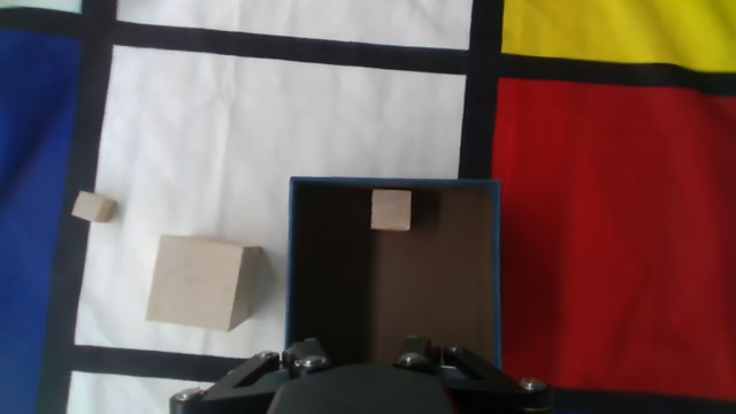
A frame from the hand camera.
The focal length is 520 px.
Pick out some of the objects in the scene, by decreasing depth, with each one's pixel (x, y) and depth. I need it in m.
1. blue open box: [354, 289]; 0.416 m
2. wooden cube: [89, 206]; 0.405 m
3. wooden cube: [391, 209]; 0.393 m
4. wooden cube: [200, 282]; 0.361 m

